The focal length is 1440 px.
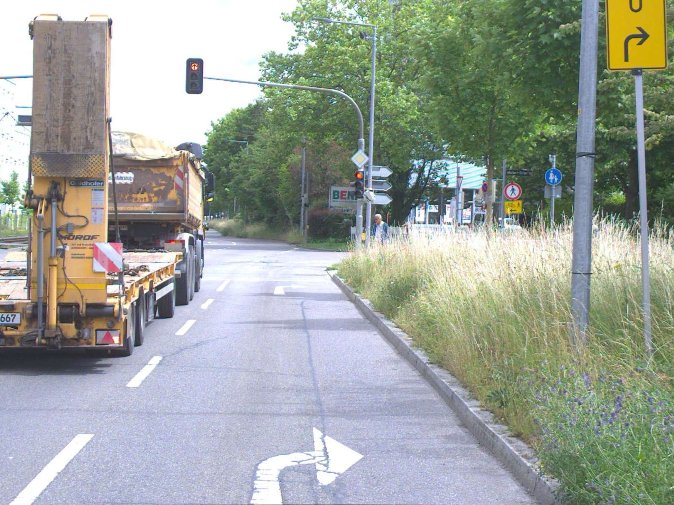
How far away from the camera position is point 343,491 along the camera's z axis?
841 cm

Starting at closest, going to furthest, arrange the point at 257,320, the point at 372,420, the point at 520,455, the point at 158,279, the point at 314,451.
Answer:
the point at 520,455
the point at 314,451
the point at 372,420
the point at 158,279
the point at 257,320

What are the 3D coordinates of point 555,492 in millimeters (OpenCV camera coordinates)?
(1112, 1212, 7365)

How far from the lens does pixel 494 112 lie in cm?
2943

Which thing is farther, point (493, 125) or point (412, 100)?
point (412, 100)

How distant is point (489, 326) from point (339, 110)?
6544 cm

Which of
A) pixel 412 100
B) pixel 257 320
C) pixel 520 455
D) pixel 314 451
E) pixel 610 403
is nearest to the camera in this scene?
pixel 610 403

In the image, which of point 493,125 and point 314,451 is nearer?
point 314,451

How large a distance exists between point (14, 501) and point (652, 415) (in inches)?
135

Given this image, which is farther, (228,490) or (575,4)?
(575,4)

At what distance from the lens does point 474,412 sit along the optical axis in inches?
432

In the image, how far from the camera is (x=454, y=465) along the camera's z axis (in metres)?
9.15

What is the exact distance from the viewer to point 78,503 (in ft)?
26.0

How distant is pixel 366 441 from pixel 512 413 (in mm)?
1057

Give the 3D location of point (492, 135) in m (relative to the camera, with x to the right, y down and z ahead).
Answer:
(3.20, -2.40, 29.81)

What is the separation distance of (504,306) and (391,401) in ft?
6.99

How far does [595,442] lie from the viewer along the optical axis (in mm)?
6886

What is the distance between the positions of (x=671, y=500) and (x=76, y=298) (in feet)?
29.5

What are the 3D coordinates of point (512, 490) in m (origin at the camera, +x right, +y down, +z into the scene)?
(1.00, 1.35, 8.26)

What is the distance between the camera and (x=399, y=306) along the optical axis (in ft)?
70.4

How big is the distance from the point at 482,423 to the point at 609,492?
4.48m

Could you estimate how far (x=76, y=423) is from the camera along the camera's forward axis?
10.9m

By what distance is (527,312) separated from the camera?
44.2 ft
